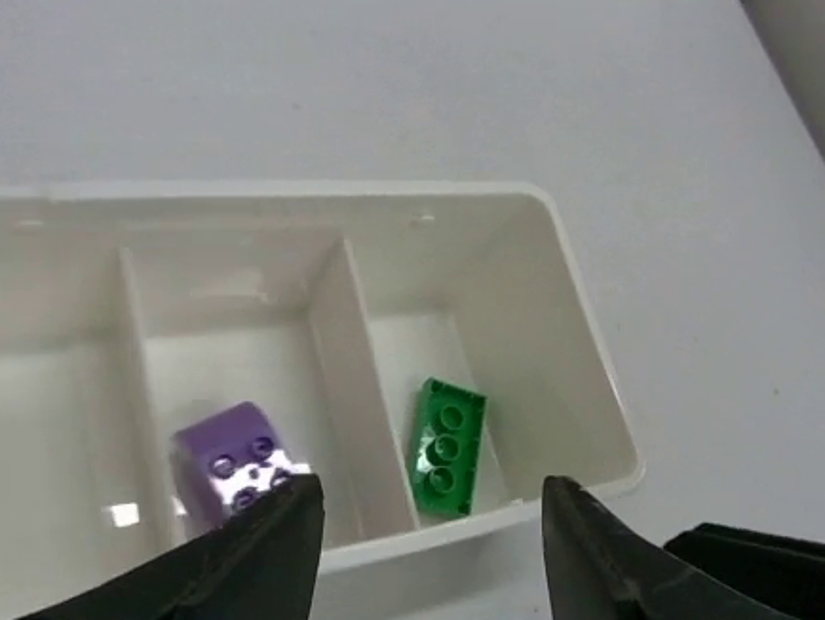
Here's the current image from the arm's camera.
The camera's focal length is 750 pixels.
If I'm looking into the lens and want the purple lego located at (227,461) moved next to the green lego located at (447,436), do I move it to my left or right?
left
Taking error as where the robot ended minus where it should be, in image x increasing rightward: if it should be at the purple lego located at (227,461) but ended at the green lego located at (447,436), is the error negative or positive?
positive
